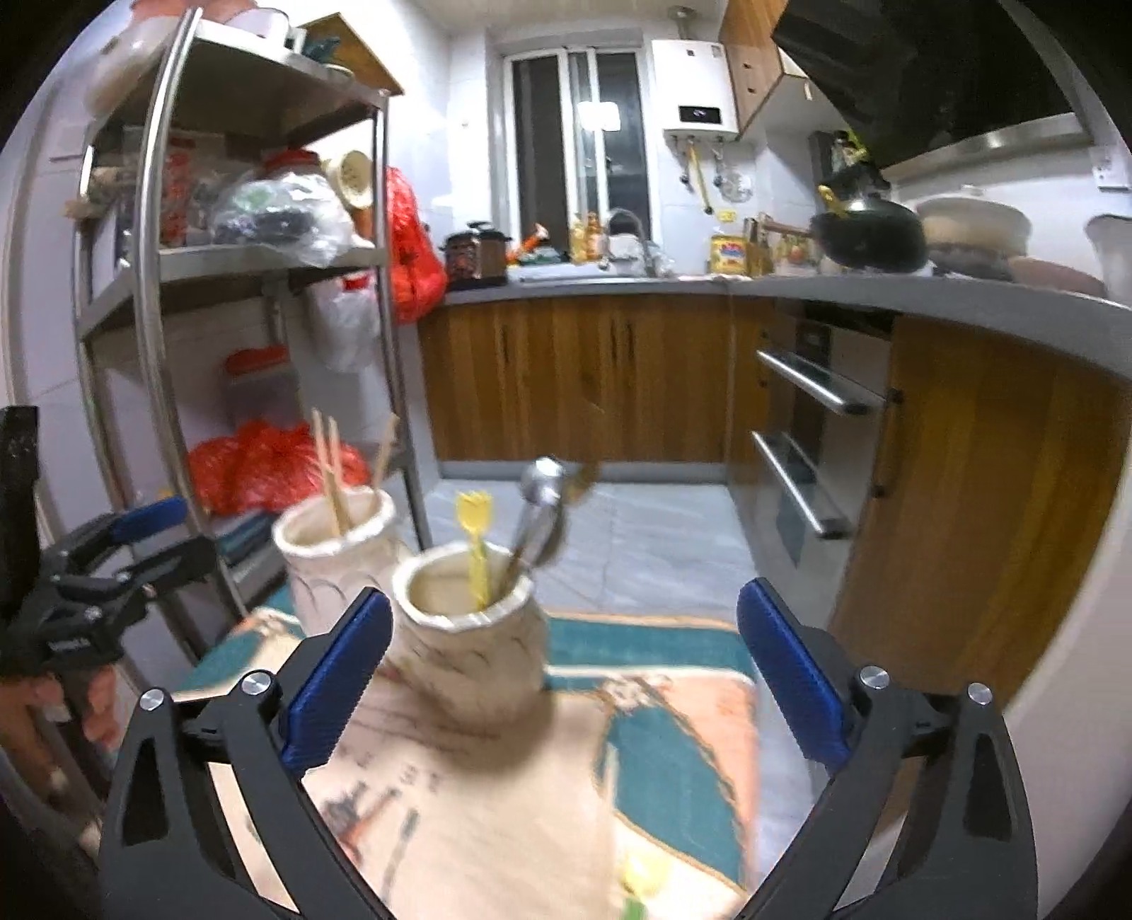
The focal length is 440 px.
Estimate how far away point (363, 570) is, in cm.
22.4
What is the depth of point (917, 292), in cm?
31.7
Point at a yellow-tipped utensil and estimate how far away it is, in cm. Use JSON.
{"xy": [473, 506], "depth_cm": 26.9}
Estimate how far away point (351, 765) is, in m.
0.204
